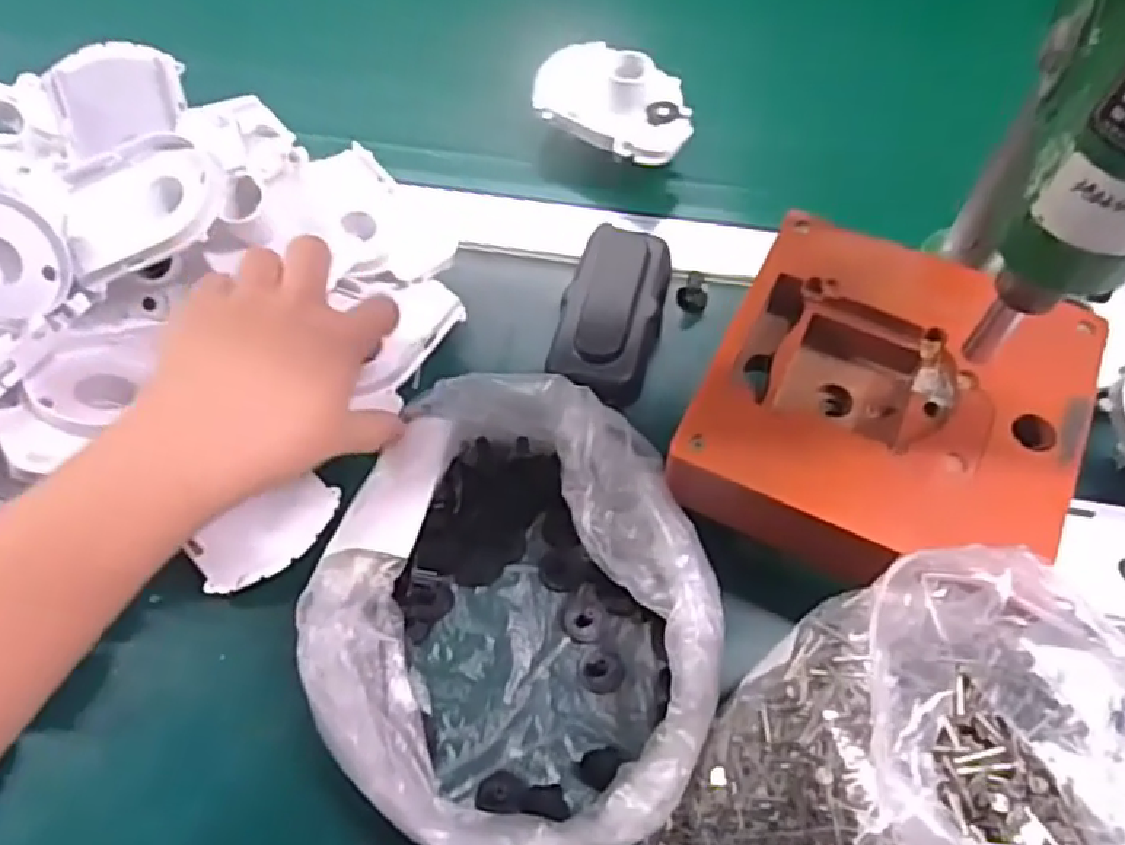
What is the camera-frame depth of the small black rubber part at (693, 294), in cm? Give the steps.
Edge pixels: (691, 272), (691, 315)
Real size across the line of sight ≈ 2.4 cm
Size in the image = 315 - 272 = 43 px
Focal length ≈ 860 px
Distance from the camera = focal length × real size / size in the image = 860 × 2.4 / 43 = 48.0 cm
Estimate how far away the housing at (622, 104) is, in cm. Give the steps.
Edge pixels: (542, 62), (691, 136)
Real size across the line of sight ≈ 9.8 cm
Size in the image = √((691 - 542)² + (136 - 62)²) = 166 px
Distance from the camera = focal length × real size / size in the image = 860 × 9.8 / 166 = 50.8 cm
